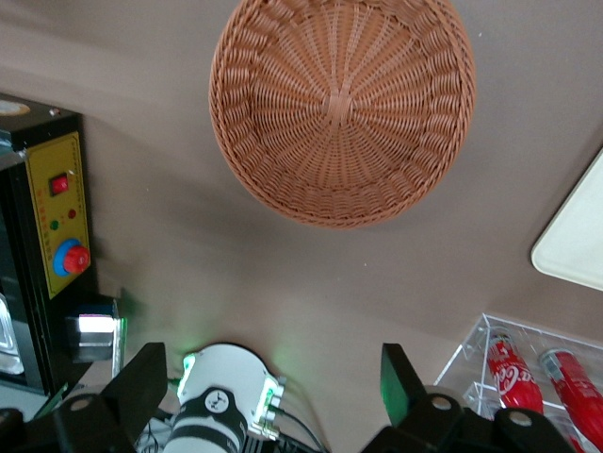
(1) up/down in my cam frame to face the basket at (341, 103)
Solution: up
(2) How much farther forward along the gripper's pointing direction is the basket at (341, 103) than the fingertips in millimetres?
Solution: 313 mm
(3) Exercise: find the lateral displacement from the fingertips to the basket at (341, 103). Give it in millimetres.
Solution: right by 60 mm
